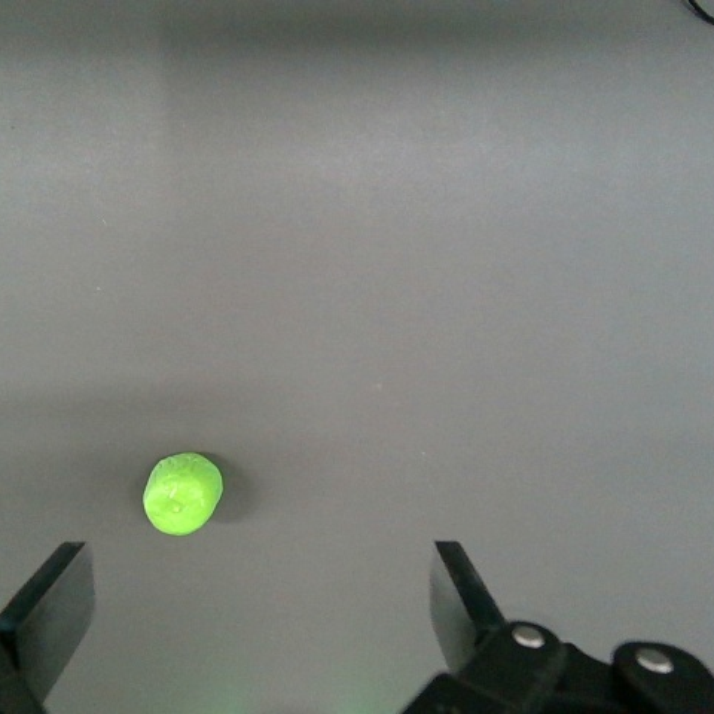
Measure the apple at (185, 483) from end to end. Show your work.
Real span ≈ 8.2 cm
Edges: (162, 531), (201, 454)
Span in the image = sqrt((201 - 162)^2 + (531 - 454)^2) = 86 px
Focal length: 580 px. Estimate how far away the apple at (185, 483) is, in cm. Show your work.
Distance = focal length * real span / span in the image = 580 * 8.2 / 86 = 55.3 cm
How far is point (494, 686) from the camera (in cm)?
8.9
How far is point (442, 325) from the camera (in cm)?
56.5
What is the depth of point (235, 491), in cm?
60.6
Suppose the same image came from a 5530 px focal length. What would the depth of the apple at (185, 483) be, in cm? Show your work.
Distance = focal length * real span / span in the image = 5530 * 8.2 / 86 = 527.3 cm
